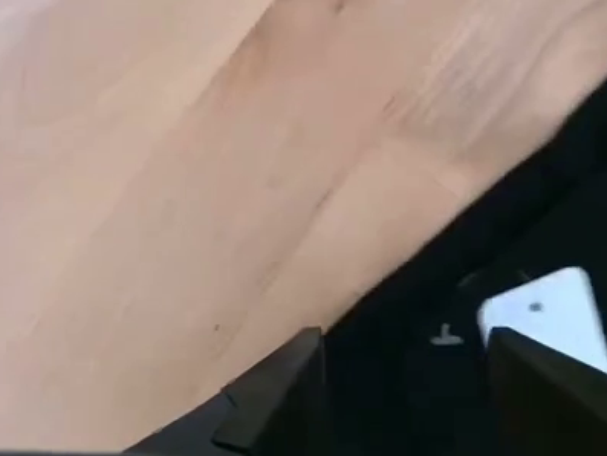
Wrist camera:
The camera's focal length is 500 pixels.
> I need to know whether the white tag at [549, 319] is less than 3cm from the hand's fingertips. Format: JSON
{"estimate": false}
